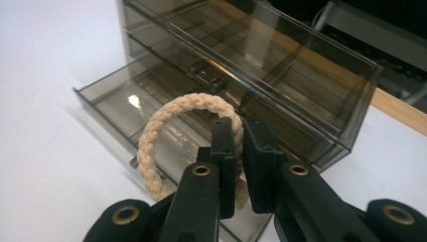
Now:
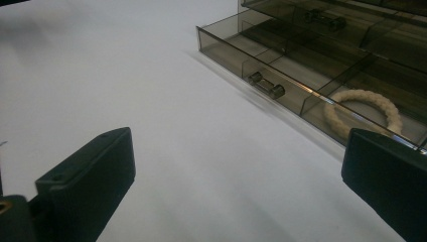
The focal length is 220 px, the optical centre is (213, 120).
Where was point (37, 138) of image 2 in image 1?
out of view
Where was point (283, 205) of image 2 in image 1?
out of view
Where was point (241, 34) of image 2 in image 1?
[132, 81]
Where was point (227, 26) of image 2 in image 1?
[114, 78]
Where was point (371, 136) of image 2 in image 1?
on the gripper
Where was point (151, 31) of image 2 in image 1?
[20, 68]
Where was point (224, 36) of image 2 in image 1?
[112, 87]
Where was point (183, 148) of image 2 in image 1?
out of view
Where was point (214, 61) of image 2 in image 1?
[99, 122]
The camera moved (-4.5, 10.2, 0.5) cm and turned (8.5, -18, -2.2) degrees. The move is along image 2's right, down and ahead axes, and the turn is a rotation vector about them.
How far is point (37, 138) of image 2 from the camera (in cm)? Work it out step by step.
In image 1: out of view, so can't triangulate
Depth by eye: about 17.1 cm
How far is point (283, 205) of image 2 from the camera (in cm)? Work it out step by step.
In image 1: out of view, so can't triangulate
Depth by eye: about 12.8 cm
